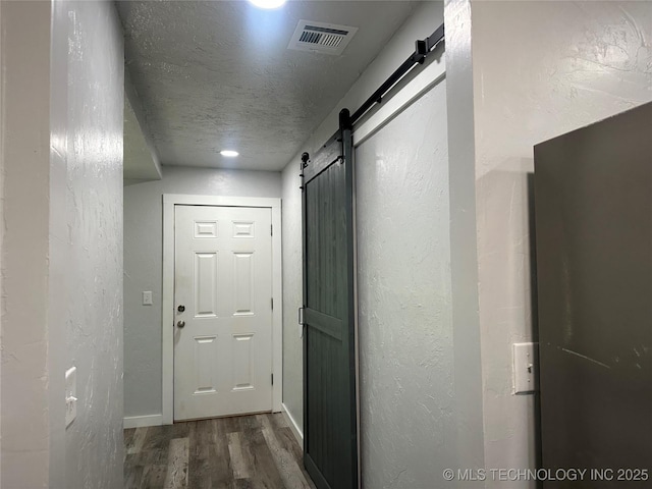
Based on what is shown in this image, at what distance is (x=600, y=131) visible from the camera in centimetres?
76

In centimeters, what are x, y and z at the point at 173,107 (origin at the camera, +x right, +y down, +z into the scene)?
(-86, -77, 231)

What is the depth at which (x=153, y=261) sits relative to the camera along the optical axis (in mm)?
3619

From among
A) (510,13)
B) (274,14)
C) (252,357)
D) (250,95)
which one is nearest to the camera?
(510,13)

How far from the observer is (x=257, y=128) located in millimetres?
2703

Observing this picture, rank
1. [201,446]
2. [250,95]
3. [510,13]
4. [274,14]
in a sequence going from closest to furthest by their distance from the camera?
[510,13], [274,14], [250,95], [201,446]

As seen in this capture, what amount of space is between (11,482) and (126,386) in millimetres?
3237

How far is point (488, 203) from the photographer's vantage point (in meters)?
0.91

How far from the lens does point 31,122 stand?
678 millimetres

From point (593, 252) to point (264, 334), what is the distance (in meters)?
3.39

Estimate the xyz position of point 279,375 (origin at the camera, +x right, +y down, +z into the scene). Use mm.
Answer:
(-439, 1241, 3881)

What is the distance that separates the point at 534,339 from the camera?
931mm

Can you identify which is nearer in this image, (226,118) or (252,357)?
(226,118)

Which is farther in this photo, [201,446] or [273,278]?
[273,278]

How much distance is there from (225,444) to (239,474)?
0.50 meters

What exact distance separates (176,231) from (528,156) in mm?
3275

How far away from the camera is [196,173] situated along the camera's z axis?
376 cm

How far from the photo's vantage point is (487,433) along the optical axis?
89cm

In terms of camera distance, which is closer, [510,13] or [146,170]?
[510,13]

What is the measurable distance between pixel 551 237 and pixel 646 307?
0.22 m

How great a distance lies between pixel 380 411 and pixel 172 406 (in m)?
2.50

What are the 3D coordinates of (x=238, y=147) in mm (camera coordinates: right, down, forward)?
(-663, -741, 3117)

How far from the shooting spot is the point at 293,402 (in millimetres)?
3455
